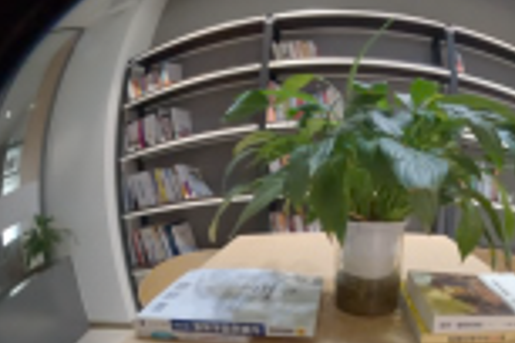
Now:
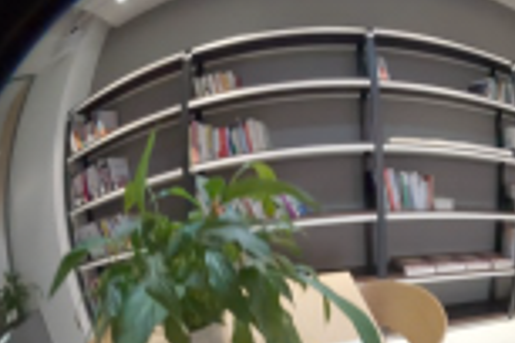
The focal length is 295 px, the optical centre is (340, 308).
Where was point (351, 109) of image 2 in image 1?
hidden
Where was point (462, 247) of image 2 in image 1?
out of view
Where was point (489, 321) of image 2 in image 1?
out of view
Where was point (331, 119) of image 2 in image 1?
hidden
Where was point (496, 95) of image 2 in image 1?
out of view
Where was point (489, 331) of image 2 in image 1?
out of view
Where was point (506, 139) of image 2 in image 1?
out of view
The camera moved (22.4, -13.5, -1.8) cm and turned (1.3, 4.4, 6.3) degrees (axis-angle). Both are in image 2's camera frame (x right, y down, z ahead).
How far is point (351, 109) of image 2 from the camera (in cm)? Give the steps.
Same point in image 1: hidden, so can't triangulate
Estimated depth ≈ 160.0 cm
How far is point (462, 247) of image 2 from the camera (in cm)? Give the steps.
Same point in image 1: out of view, so can't triangulate
Estimated depth ≈ 213.5 cm
